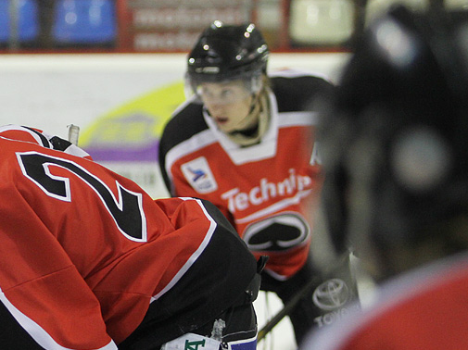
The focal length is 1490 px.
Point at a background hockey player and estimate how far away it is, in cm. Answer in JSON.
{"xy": [257, 164], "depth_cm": 371.1}
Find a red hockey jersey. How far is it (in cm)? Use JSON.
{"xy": [55, 269], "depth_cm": 229.8}
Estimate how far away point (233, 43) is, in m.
3.513
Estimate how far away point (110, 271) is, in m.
2.386
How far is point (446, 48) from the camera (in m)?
1.367
